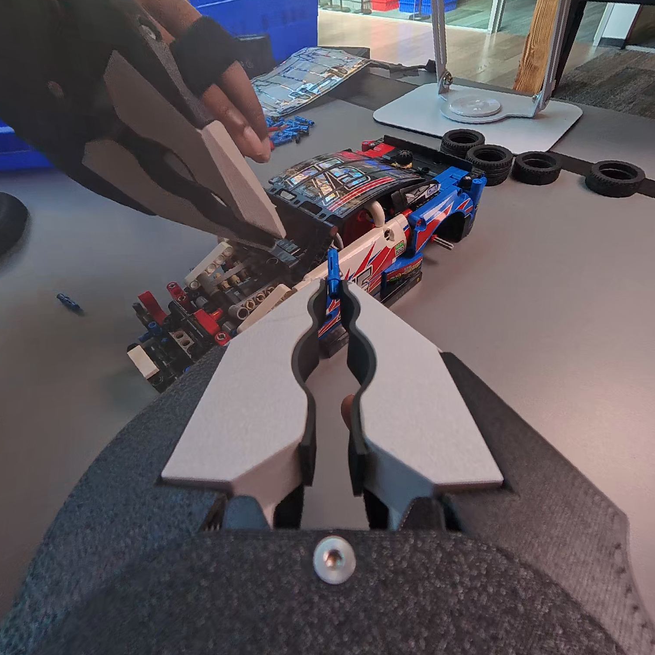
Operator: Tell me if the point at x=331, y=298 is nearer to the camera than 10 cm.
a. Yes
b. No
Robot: b. No
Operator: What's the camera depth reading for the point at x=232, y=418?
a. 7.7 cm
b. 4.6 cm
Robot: a. 7.7 cm
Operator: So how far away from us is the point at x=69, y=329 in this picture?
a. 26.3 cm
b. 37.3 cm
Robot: a. 26.3 cm
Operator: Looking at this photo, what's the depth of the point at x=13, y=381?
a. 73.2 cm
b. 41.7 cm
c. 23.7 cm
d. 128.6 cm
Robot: c. 23.7 cm
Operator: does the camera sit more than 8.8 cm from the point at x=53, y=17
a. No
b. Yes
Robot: b. Yes
